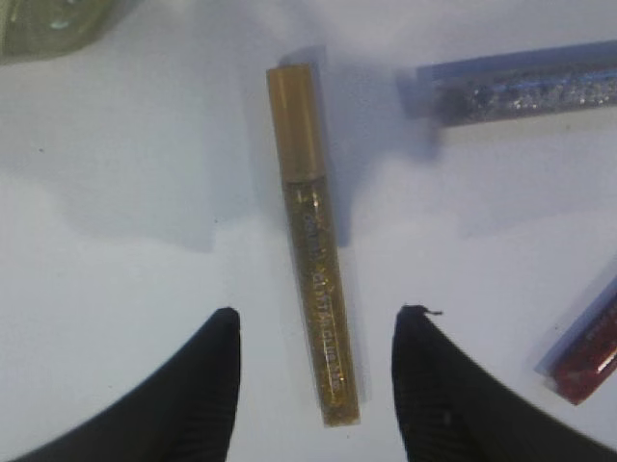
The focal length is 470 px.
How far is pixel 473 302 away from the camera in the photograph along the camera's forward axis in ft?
0.562

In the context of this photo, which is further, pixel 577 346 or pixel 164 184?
pixel 577 346

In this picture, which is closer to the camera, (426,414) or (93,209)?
(426,414)

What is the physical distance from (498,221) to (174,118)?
0.110m

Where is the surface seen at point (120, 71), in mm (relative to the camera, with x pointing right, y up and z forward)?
(-55, 42, 139)

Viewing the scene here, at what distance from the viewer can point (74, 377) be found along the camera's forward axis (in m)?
0.176

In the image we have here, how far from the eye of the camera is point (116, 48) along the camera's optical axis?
13.6cm

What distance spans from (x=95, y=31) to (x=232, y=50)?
0.037 m

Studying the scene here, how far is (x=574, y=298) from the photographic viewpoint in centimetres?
17.2

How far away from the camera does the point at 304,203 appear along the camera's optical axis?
0.144 metres

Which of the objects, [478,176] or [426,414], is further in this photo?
[478,176]

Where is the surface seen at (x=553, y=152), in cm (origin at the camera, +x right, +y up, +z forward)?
(7.8, 2.0, 15.3)

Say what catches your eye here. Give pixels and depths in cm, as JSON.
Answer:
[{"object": "gold glue stick", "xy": [313, 250], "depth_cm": 15.0}]

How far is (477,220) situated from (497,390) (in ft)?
0.286

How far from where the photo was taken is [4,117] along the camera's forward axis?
142 mm

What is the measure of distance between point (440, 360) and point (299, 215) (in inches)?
2.67

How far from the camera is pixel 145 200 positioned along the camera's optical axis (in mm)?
153

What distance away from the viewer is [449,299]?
170 millimetres
